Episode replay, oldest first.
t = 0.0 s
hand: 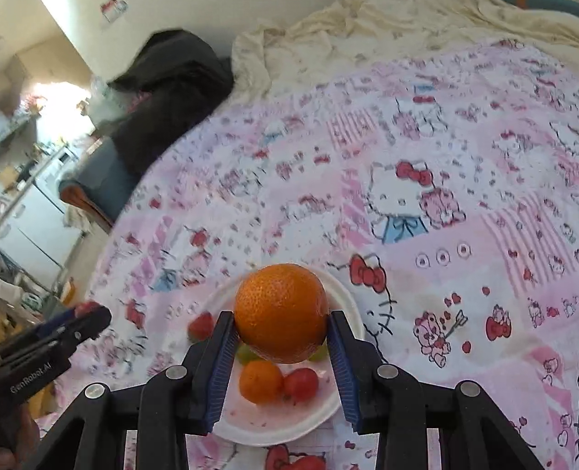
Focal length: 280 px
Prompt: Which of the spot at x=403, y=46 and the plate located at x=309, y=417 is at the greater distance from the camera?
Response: the spot at x=403, y=46

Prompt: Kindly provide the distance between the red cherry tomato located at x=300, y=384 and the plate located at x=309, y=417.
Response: ~32 millimetres

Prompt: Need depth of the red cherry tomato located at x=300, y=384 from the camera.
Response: ~221 millimetres

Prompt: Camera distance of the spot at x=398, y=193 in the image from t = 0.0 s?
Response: ~326 millimetres

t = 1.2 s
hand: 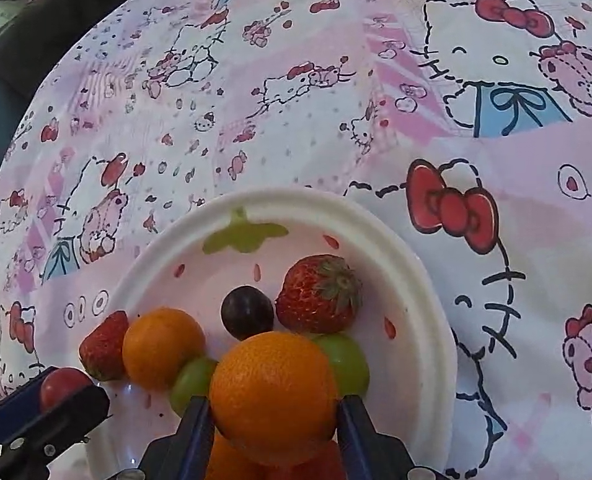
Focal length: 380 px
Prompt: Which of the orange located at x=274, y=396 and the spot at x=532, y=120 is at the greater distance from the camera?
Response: the spot at x=532, y=120

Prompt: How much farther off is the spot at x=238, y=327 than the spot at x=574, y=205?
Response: ~54 millimetres

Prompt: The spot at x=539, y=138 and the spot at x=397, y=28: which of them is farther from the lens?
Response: the spot at x=397, y=28

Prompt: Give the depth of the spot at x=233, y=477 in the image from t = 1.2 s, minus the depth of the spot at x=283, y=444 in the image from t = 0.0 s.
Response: -72 millimetres

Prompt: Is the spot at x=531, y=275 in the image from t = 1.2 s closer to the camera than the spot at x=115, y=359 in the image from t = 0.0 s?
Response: yes

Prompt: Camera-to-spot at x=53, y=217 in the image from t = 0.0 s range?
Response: ~1959 millimetres

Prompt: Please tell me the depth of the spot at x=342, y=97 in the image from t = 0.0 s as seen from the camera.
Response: ~563 millimetres

